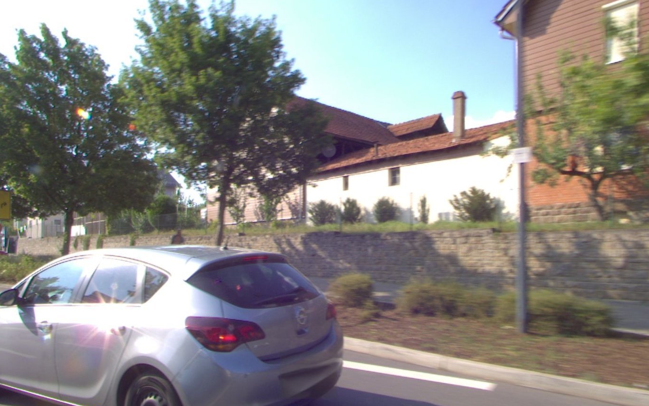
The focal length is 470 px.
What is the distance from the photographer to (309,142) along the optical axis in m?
11.4

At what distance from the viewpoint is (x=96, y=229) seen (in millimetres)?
44447

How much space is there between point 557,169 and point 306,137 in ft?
22.6

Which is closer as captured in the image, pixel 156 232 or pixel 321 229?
pixel 321 229

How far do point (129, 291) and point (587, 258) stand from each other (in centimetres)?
1099

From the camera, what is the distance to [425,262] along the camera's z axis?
1456 cm

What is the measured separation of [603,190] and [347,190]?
1122 centimetres

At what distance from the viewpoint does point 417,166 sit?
19.5 meters

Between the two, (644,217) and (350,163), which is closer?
(644,217)

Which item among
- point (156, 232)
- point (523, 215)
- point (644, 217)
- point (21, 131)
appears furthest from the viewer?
point (156, 232)

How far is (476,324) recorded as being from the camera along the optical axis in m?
7.24

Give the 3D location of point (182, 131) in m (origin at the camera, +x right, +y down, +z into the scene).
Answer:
(-3.11, -1.50, 10.31)

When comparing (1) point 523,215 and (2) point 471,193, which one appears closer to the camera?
(1) point 523,215

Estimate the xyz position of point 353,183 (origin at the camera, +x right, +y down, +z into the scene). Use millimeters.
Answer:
(1352, -883, 22063)

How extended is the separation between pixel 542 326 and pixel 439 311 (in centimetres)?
176

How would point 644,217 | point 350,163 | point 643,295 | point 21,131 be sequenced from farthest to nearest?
point 350,163, point 21,131, point 644,217, point 643,295

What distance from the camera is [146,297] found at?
131 inches

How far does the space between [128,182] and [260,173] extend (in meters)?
7.69

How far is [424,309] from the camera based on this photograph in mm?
8159

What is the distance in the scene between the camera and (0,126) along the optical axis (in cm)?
1587

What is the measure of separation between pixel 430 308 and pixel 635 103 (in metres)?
4.41

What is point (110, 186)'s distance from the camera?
16.8m

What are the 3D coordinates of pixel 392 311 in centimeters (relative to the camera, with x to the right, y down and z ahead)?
(126, 196, 858)
